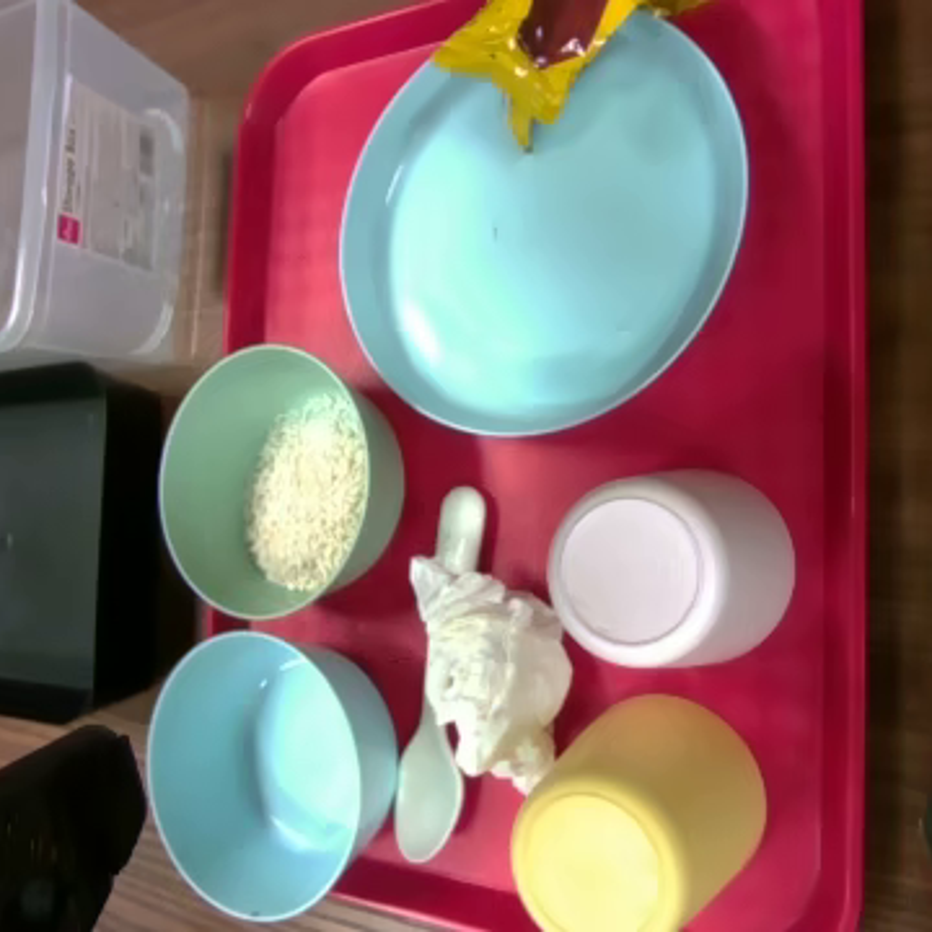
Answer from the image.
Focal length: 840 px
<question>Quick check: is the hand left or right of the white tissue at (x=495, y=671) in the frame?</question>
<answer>right</answer>
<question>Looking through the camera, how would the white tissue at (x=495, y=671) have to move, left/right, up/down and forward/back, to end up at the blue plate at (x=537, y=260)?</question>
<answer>right: 0.016 m; up: 0.168 m; forward: 0.043 m</answer>
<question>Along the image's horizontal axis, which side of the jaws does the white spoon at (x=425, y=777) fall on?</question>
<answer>left</answer>
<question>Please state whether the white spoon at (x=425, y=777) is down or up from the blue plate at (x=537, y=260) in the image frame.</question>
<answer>down</answer>
